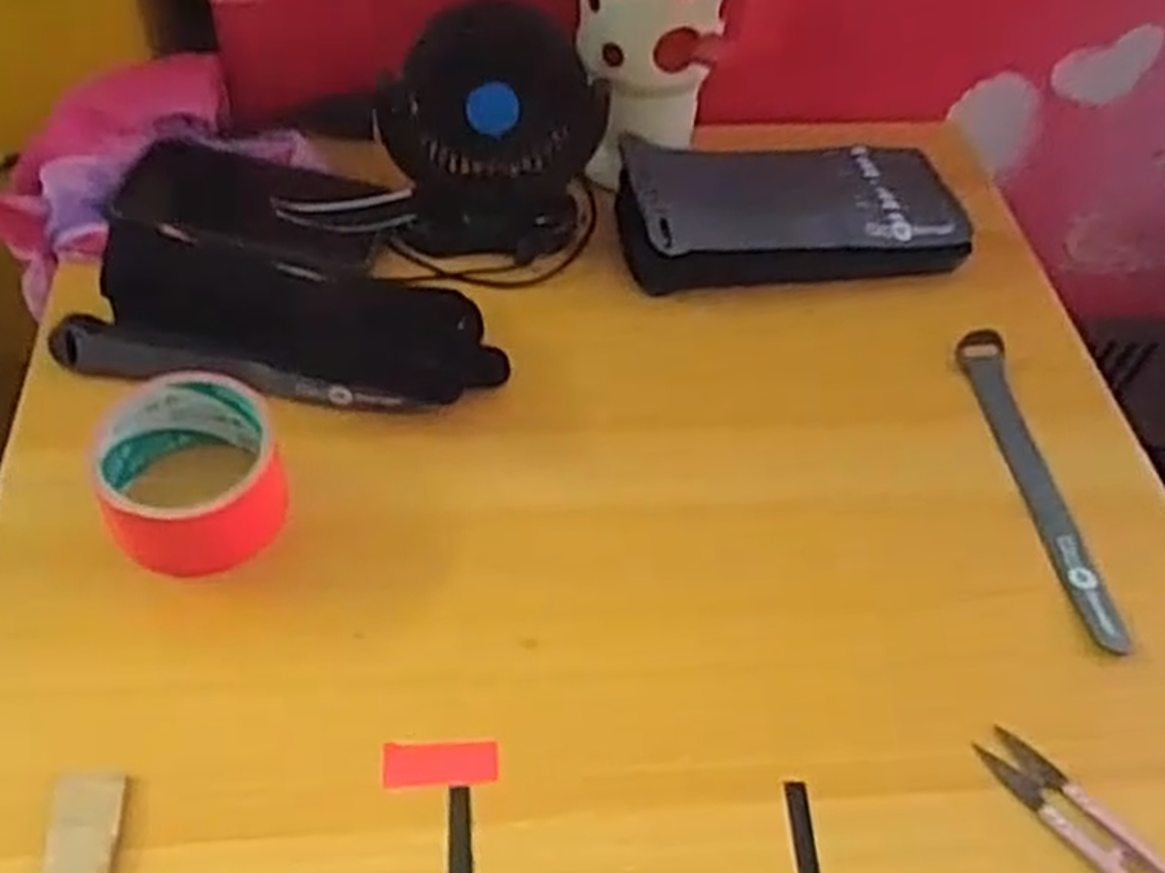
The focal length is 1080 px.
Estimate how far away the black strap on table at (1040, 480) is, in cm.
54.7
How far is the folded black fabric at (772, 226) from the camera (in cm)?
63.6
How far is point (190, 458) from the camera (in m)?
0.489
